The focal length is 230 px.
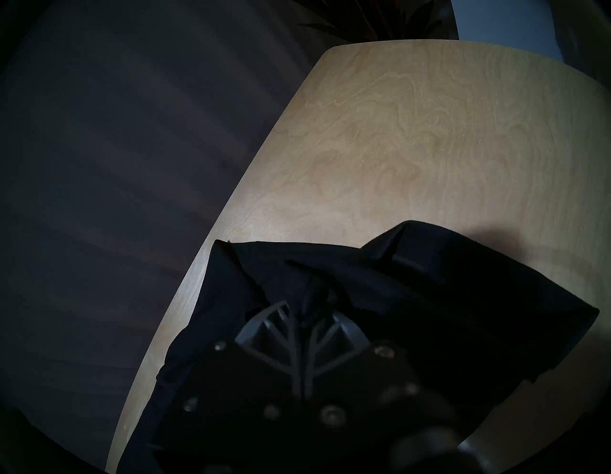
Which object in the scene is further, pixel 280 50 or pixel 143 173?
pixel 280 50

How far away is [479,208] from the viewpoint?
0.16 m

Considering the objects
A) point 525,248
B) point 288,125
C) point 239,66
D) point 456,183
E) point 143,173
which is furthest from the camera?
point 239,66

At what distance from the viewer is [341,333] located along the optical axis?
3.64 inches

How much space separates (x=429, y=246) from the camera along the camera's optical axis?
0.463ft

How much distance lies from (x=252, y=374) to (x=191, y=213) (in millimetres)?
857

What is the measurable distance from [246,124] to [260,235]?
2.334 feet

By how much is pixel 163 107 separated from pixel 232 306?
0.68 m

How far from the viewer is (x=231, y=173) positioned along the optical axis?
86.8 cm

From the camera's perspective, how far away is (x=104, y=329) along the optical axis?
0.72 meters

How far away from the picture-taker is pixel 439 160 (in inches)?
7.39

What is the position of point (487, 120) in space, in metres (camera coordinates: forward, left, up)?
(0.175, -0.162, 0.100)

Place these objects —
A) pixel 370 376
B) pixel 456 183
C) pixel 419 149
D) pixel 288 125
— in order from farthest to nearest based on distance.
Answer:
pixel 288 125 > pixel 419 149 > pixel 456 183 > pixel 370 376

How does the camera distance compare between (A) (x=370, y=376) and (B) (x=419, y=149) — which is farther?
(B) (x=419, y=149)

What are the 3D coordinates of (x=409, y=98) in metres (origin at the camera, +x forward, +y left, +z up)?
(0.225, -0.113, 0.144)

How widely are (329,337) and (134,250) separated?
0.85 m

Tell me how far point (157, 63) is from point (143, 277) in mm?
689

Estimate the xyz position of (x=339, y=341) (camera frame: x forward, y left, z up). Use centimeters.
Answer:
(9.1, -1.5, -4.3)

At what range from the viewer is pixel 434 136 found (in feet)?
0.65

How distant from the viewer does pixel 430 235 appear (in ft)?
0.47

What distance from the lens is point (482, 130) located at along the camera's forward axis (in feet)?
0.57

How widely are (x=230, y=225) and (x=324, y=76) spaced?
0.822 ft

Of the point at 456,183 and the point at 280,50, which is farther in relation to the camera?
the point at 280,50
